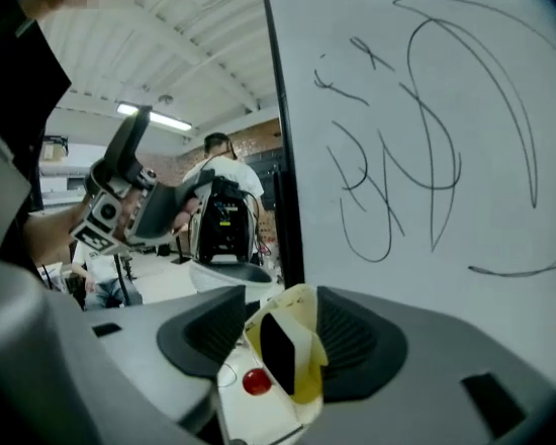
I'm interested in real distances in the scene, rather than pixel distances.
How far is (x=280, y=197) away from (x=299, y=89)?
147 mm

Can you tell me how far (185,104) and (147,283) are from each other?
3194 millimetres

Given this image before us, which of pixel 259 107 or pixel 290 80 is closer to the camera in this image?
pixel 290 80

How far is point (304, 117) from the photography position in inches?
6.11

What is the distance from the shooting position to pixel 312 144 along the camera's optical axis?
15.5 centimetres

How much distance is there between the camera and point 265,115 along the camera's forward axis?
2.234 m

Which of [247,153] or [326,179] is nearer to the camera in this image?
[326,179]

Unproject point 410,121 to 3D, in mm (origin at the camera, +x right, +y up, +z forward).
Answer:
(94, 69, 72)

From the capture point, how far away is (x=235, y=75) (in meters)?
1.519

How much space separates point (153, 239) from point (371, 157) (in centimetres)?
24.6

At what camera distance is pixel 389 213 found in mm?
104

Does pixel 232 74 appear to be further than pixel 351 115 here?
Yes

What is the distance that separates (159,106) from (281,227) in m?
3.157

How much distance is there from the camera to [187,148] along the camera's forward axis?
116.14 inches

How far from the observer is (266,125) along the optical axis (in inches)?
89.13

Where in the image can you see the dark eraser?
(276, 349)

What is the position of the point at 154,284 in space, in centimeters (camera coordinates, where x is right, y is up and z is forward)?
(-215.2, -112.1, 216.3)

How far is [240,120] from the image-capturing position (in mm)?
2415
